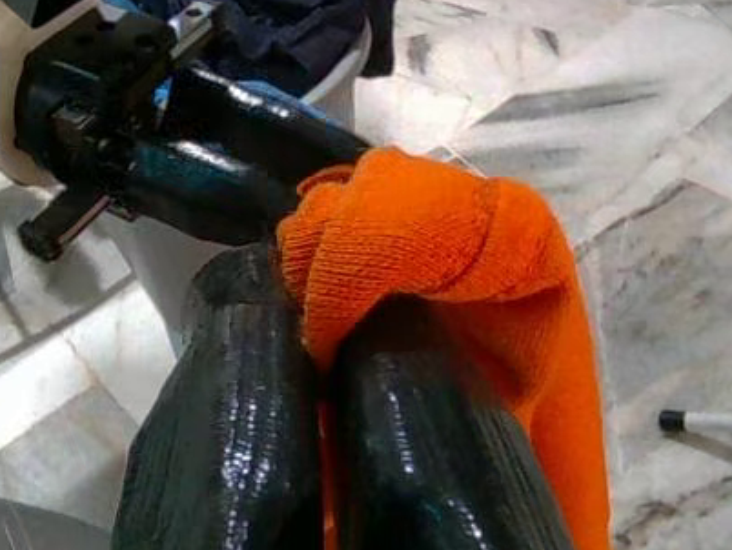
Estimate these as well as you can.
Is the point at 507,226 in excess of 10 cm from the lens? Nope
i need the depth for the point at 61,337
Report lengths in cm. 122 cm
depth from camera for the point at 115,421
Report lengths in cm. 109 cm
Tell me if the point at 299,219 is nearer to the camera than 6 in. Yep
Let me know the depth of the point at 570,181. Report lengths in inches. 51 in
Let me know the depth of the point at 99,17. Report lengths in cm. 22 cm
